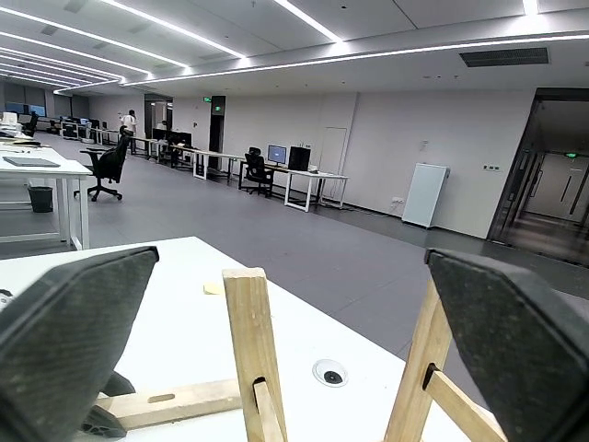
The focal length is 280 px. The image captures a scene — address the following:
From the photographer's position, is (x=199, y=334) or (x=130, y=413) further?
(x=199, y=334)

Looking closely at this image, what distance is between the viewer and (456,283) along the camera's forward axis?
0.079 m

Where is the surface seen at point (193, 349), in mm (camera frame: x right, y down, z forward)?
(-162, 184, 456)

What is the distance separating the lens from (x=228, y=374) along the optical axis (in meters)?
0.415

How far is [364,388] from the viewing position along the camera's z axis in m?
0.427

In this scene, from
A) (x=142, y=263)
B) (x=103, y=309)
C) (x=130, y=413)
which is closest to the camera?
(x=103, y=309)

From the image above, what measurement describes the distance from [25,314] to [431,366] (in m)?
0.306

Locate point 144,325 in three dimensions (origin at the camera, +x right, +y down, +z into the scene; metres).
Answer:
(-0.264, 0.158, 0.499)

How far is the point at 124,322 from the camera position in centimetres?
8.0

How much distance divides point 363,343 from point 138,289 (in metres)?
0.517

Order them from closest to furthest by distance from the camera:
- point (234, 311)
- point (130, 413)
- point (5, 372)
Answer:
point (5, 372), point (234, 311), point (130, 413)

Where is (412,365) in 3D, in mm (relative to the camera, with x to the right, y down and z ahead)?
(120, 129, 281)

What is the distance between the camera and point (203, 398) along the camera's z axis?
0.358 metres

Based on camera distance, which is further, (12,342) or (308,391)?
(308,391)

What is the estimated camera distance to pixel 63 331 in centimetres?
5.5

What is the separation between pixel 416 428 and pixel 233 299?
254 millimetres

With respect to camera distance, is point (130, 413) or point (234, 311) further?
point (130, 413)

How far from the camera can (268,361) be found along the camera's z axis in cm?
19.4

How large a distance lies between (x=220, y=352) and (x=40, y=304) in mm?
451

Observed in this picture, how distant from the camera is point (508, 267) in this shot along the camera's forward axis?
64mm

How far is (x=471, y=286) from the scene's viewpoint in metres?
0.072

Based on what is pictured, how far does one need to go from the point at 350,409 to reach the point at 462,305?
382mm

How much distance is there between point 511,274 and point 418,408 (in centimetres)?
28.9
